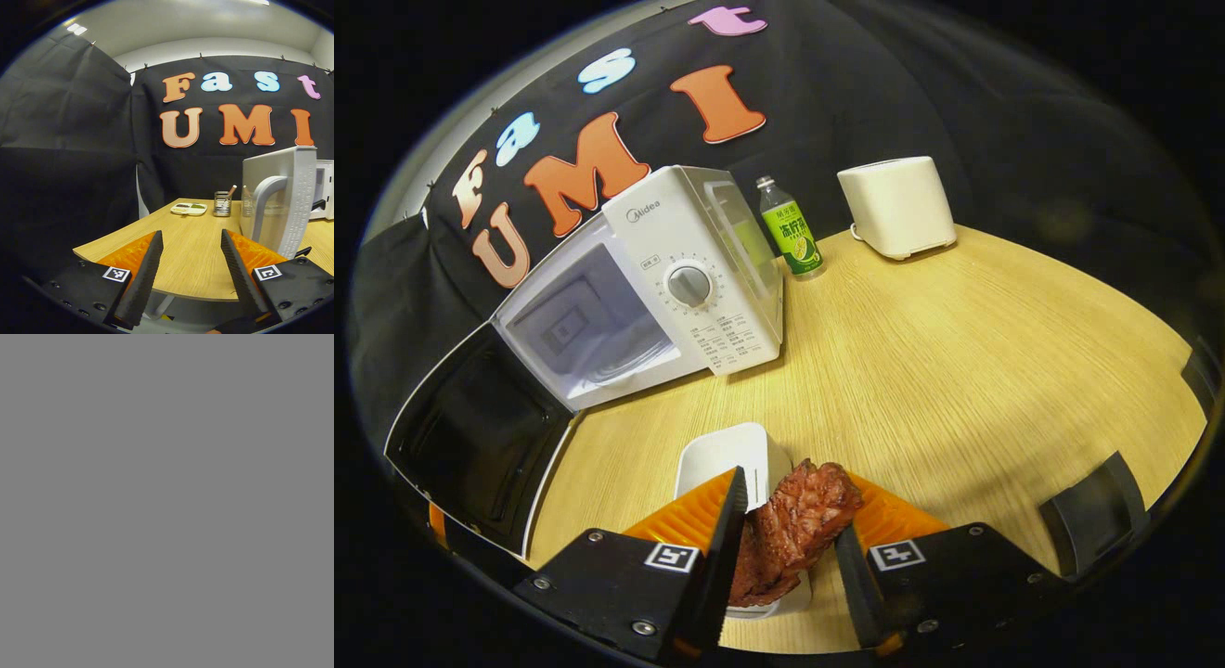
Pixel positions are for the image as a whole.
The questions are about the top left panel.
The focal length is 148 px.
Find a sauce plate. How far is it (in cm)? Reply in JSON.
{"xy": [189, 208], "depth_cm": 67.0}
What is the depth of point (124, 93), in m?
0.98
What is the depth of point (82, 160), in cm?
61.2
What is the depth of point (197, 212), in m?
0.61
